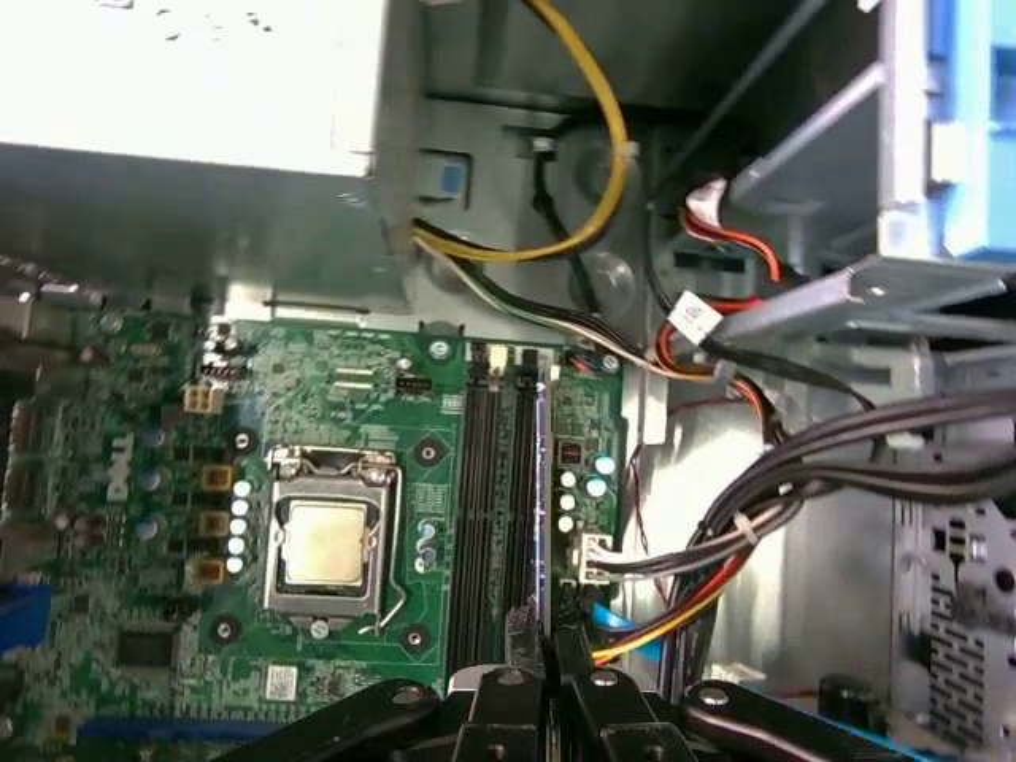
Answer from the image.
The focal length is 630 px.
Width across the processor socket at pixel (x=337, y=499), please. (in cm) Format: JSON

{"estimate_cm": 4.9}

what depth is the processor socket at pixel (x=337, y=499) at
(in cm) Format: JSON

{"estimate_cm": 25.1}

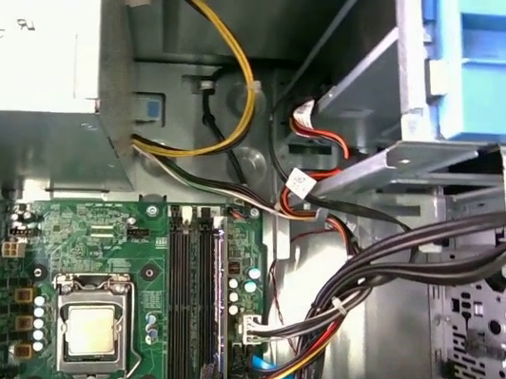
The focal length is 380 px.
Width across the CPU socket at pixel (x=95, y=303), please. (in cm) Format: JSON

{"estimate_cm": 4.7}

what depth is the motherboard at pixel (x=60, y=313) at
(in cm) Format: JSON

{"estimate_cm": 24.8}

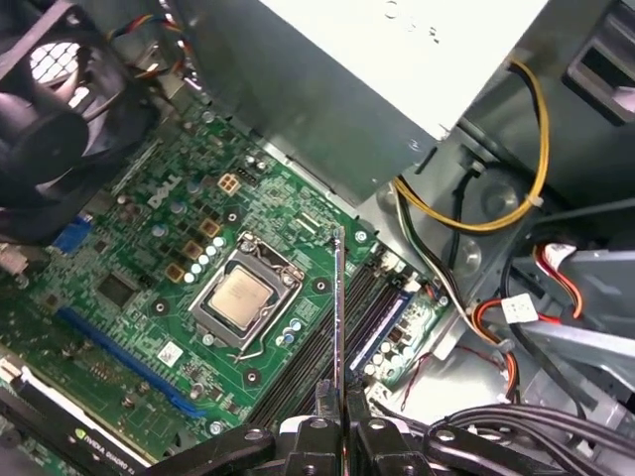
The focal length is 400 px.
what depth is the CPU socket at pixel (x=254, y=287) at
(in cm) Format: JSON

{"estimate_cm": 25.5}

